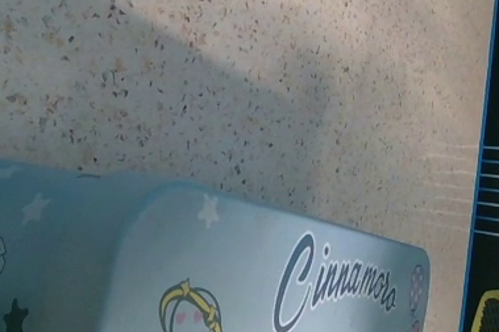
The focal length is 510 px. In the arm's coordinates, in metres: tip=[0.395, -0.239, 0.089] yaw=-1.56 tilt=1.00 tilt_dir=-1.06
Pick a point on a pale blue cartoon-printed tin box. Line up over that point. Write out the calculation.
Pale blue cartoon-printed tin box: pixel (153, 311)
Spot straight below the gripper: (211, 313)
Error right in the image ~ -0.015 m
Error up in the image ~ 0.005 m
Image right, in the arm's axes = (cos(yaw), sin(yaw)) = (cos(-1.56), sin(-1.56)) = (0.011, -1.000)
Image up, in the arm's axes = (-sin(yaw), cos(yaw)) = (1.000, 0.011)
Move = error right * image right + error up * image up = -0.015 * (0.011, -1.000) + 0.005 * (1.000, 0.011) = (0.005, 0.015) m
Goal = tip + move = (0.395, -0.239) + (0.005, 0.015) = (0.400, -0.224) m
Distance to move = sqrt(0.005**2 + 0.015**2) = 0.016 m
Lined up before the move (within 0.02 m)? 0.016 < 0.02, so yes
